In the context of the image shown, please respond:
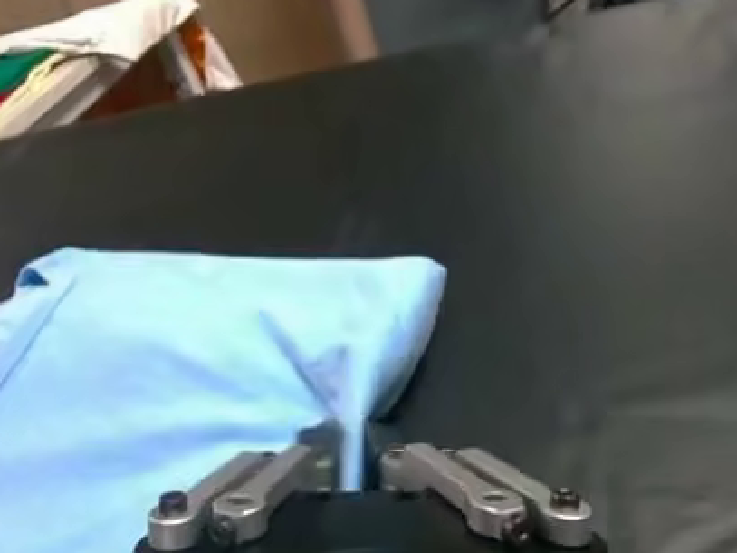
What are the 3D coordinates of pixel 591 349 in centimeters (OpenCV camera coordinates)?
(9.1, 3.0, 25.2)

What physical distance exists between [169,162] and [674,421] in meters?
0.427

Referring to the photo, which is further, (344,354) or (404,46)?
(404,46)

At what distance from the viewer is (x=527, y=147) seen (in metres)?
0.370

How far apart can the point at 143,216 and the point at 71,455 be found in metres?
0.243

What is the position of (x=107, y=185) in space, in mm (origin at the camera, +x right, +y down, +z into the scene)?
(-229, -79, 507)

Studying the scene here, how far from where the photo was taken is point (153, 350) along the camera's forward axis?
250 mm

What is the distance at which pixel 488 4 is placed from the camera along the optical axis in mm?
2835

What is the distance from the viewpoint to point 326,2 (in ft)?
6.157

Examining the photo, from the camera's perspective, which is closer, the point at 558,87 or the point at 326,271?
the point at 326,271

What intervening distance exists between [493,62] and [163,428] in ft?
1.186

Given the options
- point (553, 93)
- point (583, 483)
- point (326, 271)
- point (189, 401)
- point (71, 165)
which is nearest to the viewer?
point (583, 483)

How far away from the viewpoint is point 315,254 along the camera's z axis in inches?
13.78

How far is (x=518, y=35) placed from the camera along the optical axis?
1.593 ft

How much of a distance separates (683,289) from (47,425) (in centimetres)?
28.2

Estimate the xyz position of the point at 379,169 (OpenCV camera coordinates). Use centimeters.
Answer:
(0.6, -7.1, 40.0)

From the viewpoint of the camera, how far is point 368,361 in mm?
246

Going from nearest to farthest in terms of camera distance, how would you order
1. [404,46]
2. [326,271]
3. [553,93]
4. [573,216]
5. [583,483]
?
1. [583,483]
2. [326,271]
3. [573,216]
4. [553,93]
5. [404,46]

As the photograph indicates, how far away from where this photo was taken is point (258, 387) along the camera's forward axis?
0.252 metres

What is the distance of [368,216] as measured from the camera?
1.194 feet

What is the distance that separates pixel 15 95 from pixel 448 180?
0.753m

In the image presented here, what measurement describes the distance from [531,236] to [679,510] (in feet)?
0.495
